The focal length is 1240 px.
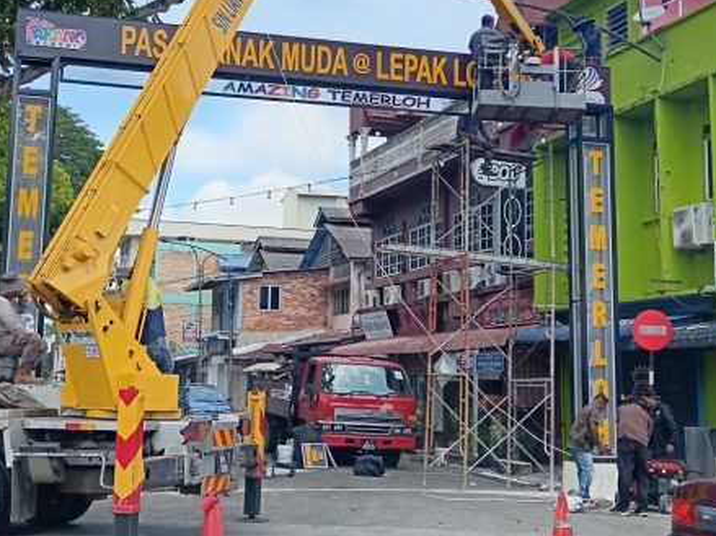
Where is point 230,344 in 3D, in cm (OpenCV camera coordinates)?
(-484, 289, 4703)

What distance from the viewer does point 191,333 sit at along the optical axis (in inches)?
2452

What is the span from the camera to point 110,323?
10.8 meters

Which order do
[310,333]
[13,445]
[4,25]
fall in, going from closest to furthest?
[13,445] < [4,25] < [310,333]

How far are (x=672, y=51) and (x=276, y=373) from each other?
1965cm

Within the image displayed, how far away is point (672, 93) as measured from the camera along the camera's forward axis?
22.3 metres

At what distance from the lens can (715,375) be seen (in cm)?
2131

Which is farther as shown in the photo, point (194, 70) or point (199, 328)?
point (199, 328)

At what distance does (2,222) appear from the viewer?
62.5 feet

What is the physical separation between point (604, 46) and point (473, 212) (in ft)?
18.1

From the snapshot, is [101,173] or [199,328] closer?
[101,173]

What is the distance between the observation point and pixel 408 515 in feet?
49.3

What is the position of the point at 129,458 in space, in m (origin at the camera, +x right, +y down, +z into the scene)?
(-1.82, 1.51, 9.86)

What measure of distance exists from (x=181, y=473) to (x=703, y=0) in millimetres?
17560

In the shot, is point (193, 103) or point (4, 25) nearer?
point (193, 103)

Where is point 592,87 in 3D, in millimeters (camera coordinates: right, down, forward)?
(3720, -2882, 19750)

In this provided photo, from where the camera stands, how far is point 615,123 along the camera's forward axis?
24.7 meters

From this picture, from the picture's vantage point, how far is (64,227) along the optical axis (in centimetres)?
1080

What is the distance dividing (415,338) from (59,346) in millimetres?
20522

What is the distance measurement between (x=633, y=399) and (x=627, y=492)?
3.97 ft

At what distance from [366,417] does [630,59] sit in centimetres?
849

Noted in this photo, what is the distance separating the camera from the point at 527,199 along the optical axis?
28.6 m

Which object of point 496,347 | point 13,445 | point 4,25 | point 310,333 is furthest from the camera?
point 310,333
